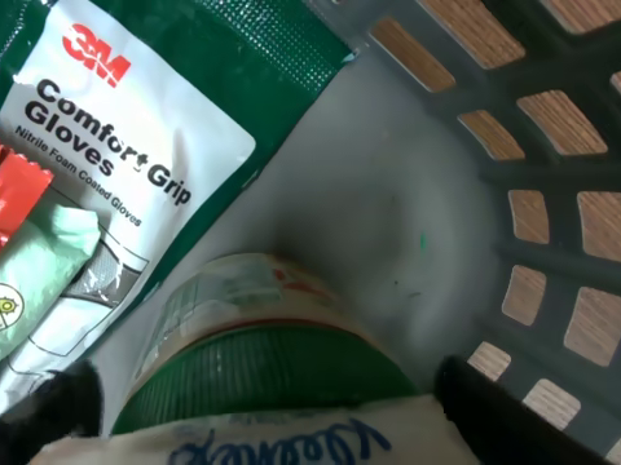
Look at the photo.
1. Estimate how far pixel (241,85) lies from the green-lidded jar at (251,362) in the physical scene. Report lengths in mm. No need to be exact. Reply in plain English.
The green-lidded jar at (251,362) and pixel (241,85) are 85mm apart.
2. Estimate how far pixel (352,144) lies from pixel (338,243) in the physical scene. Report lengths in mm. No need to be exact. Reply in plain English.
Pixel (338,243) and pixel (352,144) are 33mm apart.
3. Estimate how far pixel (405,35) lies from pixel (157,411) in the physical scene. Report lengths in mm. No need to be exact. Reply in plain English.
Pixel (157,411) and pixel (405,35) are 103mm apart.
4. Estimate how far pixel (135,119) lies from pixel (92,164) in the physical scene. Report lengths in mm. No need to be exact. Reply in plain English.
Pixel (92,164) and pixel (135,119) are 17mm apart.
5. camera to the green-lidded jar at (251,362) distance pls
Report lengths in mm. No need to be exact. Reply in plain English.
Seen from the camera, the green-lidded jar at (251,362) lies at a depth of 67mm.
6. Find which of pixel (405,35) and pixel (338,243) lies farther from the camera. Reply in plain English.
Of pixel (405,35) and pixel (338,243), the more remote from the camera is pixel (338,243).
